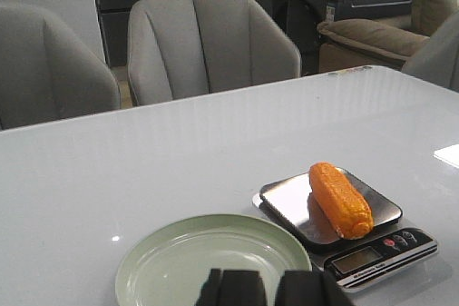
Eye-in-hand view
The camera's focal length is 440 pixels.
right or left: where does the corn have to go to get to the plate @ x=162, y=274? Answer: left
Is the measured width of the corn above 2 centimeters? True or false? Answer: true
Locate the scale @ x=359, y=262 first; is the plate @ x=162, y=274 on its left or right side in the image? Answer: left
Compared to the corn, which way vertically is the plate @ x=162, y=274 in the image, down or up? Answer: down
